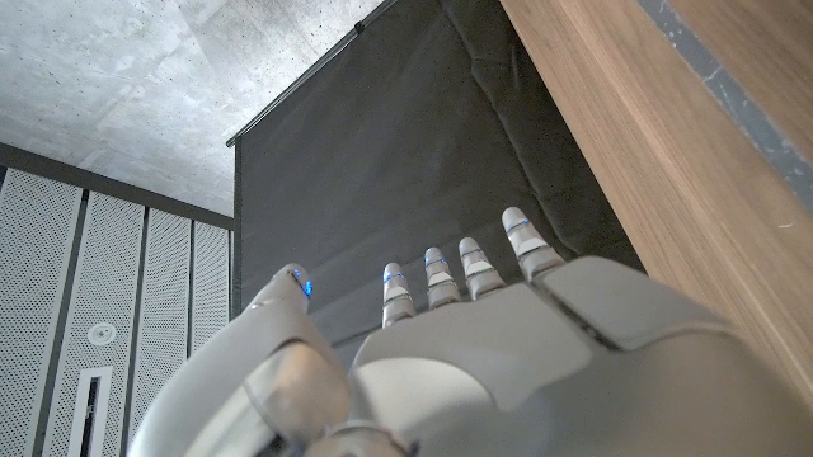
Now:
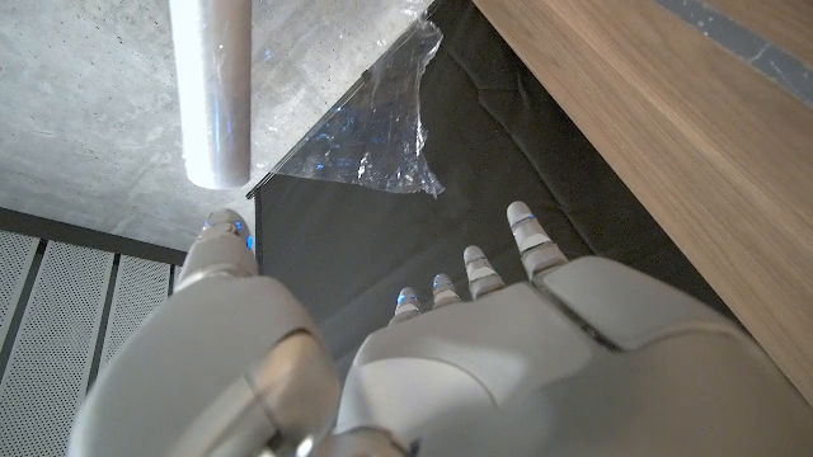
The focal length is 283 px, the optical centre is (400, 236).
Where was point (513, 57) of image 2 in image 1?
[511, 29]
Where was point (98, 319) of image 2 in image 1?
[68, 255]
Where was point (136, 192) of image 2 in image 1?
[105, 125]
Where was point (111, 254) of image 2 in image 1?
[79, 189]
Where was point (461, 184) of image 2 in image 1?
[444, 158]
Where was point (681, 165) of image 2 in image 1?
[641, 167]
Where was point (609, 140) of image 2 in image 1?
[586, 132]
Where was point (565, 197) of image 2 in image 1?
[540, 182]
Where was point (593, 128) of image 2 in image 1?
[574, 118]
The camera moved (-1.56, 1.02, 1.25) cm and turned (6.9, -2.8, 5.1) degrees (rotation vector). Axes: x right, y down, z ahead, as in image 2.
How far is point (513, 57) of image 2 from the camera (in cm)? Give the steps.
Match in image 1: (511, 29)
Lens distortion: small, but non-square pixels can throw off triangulation
Depth by eye: about 59.8 cm
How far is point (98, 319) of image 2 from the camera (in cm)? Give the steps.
Match in image 1: (68, 255)
Lens distortion: small
With the camera's turn undone = (68, 255) rotated by (-6.9, 2.8, -5.1) degrees = (97, 316)
Parallax in y = 316 - 319 = -3 px, too small to triangulate
Depth by eye: about 100.2 cm
